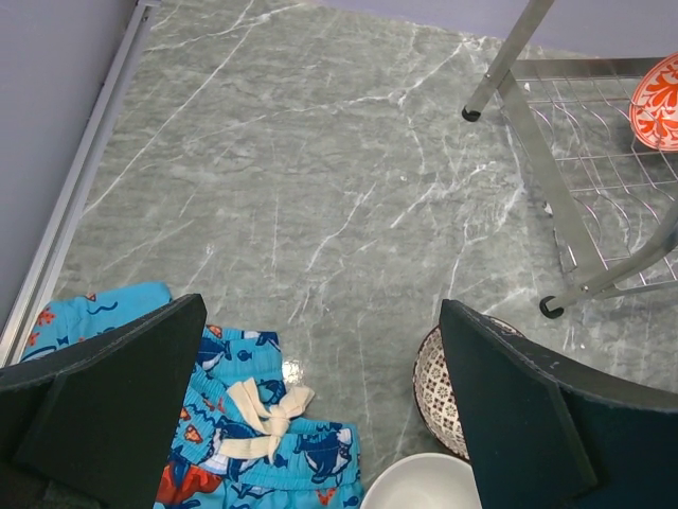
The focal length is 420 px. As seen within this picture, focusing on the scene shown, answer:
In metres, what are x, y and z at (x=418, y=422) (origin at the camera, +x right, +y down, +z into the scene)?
(0.072, 0.147, 0.368)

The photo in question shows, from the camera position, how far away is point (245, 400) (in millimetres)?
335

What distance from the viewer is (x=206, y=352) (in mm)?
352

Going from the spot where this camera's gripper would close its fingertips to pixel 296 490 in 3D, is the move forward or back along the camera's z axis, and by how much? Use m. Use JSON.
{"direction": "forward", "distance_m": 0.165}

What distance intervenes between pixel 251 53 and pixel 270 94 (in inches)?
2.80

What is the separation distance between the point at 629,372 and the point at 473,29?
0.491 metres

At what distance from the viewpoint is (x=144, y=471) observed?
105 millimetres

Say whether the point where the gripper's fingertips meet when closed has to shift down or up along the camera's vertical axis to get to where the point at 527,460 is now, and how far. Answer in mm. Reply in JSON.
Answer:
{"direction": "down", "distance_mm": 23}

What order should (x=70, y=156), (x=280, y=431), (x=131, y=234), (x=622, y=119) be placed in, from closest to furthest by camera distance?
(x=280, y=431) < (x=131, y=234) < (x=70, y=156) < (x=622, y=119)

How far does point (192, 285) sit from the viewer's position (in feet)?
1.273

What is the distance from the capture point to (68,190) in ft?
1.399

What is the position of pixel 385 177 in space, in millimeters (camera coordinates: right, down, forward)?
(54, -90, 470)

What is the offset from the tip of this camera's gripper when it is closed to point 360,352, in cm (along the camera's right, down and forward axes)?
(2.7, 7.1, 23.6)

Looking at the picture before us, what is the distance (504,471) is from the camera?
0.301ft

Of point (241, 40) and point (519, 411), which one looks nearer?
point (519, 411)

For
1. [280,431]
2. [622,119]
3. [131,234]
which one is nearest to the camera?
[280,431]

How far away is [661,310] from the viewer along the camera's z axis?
17.76 inches

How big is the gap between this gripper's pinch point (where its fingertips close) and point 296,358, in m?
0.239

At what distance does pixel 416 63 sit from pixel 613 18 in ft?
0.942

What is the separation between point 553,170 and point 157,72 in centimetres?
45.5

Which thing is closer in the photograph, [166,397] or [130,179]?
[166,397]

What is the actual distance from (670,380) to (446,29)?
0.519 metres

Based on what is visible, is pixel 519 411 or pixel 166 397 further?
pixel 166 397

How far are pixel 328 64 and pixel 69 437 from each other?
535 millimetres

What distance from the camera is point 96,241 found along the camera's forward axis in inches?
15.44

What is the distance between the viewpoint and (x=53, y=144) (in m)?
0.423

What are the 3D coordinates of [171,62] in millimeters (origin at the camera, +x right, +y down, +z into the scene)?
(-200, -235, 494)
